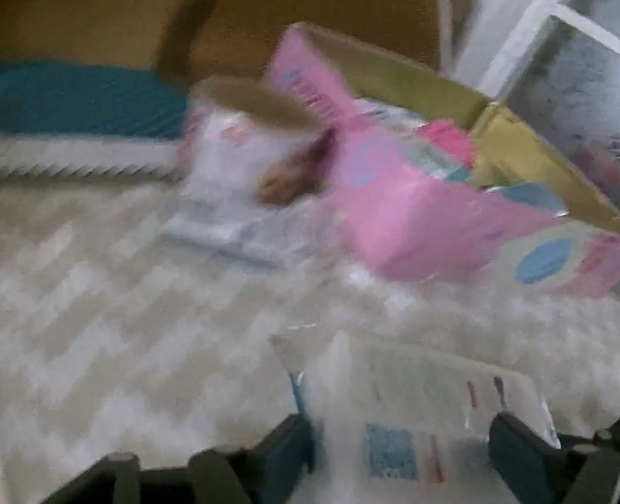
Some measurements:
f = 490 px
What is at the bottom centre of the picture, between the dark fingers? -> It is a shiny, pale plastic packet with printed markings.
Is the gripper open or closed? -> The gripper is open, with its fingers set wide apart.
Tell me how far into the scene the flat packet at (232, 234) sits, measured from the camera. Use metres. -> 0.243
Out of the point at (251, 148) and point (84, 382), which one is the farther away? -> point at (251, 148)
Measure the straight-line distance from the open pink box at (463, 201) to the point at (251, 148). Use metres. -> 0.118
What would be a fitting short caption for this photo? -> Gripper at a packet near snack packaging
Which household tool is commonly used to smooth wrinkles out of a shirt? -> An iron
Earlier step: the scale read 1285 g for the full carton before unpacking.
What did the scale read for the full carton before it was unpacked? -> 1285 g
